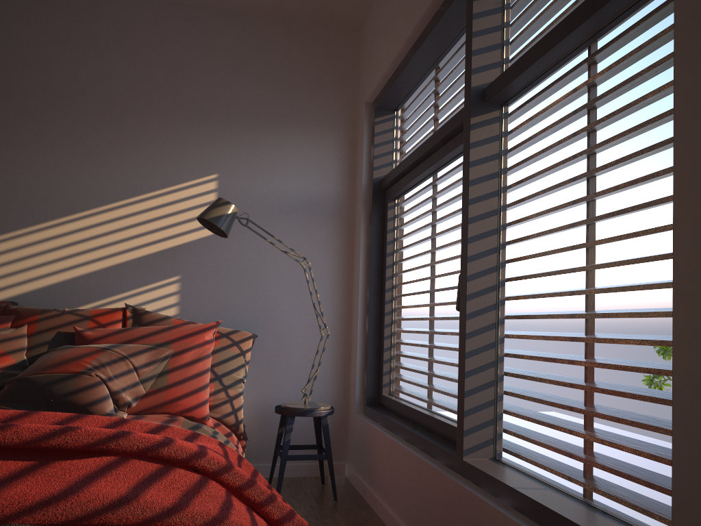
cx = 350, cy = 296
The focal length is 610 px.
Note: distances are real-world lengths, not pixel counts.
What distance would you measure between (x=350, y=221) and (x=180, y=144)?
1154mm

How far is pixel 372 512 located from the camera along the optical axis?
309 cm

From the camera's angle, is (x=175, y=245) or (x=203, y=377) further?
(x=175, y=245)

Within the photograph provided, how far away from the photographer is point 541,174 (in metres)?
1.98

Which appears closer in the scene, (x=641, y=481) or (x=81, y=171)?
(x=641, y=481)

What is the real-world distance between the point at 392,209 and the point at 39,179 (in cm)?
208

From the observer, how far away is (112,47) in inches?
144

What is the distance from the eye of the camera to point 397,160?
3653mm

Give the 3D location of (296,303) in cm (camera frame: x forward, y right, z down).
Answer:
(383, -34, 5)

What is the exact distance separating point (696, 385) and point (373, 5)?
10.7 feet

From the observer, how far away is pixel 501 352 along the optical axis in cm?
221

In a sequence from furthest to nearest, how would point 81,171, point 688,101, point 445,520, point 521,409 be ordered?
point 81,171
point 445,520
point 521,409
point 688,101

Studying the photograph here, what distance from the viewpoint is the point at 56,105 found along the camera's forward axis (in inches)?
141

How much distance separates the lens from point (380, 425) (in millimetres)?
3297

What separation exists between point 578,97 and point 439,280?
3.97 ft

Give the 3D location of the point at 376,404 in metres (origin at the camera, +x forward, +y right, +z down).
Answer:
(3.66, 0.16, 0.65)

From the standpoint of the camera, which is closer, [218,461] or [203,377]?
[218,461]

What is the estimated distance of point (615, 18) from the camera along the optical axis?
164 centimetres

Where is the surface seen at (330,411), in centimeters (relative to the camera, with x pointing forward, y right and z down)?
(334, -11, 63)

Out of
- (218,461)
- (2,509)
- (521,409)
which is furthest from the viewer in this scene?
(521,409)

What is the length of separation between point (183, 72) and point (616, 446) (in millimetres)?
3297

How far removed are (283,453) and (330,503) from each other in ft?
1.21

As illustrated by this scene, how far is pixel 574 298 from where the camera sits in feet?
5.82
